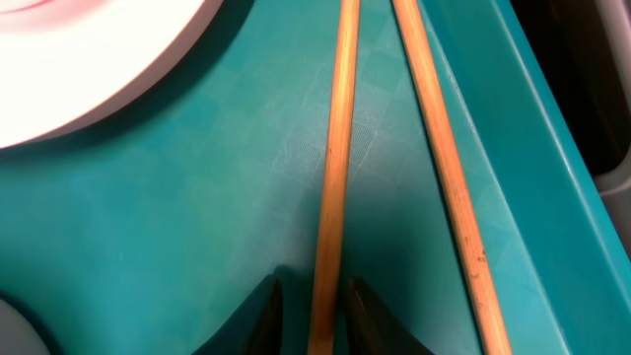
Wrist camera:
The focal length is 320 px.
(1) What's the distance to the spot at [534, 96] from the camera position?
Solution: 3.5 inches
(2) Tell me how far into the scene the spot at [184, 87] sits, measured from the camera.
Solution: 4.4 inches
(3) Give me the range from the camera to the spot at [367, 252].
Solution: 4.0 inches
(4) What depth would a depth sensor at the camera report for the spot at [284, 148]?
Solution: 4.2 inches
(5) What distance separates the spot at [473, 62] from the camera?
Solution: 3.9 inches
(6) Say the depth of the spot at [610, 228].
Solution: 3.3 inches
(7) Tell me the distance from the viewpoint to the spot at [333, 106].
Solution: 4.1 inches
